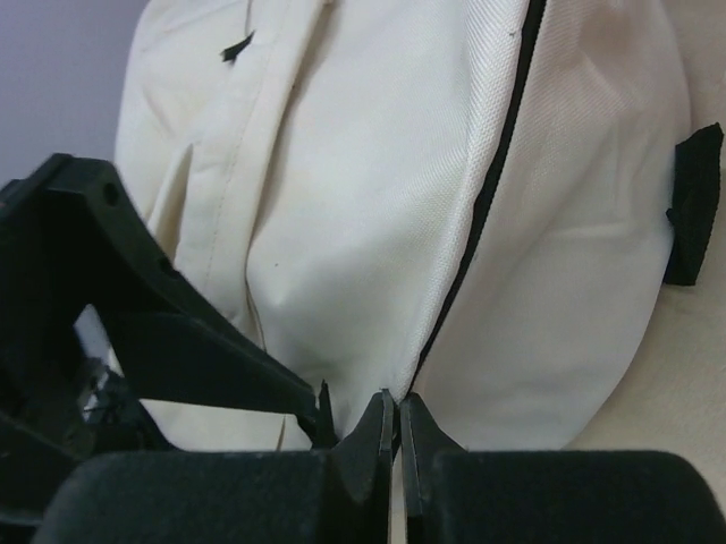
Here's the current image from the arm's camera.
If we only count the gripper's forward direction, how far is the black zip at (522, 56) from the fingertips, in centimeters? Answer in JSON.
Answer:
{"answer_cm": 4.8}
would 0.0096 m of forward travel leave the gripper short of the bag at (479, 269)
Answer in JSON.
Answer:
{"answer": true}
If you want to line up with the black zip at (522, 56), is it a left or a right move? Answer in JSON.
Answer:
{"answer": "right"}
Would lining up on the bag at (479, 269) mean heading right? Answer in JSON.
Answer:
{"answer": true}
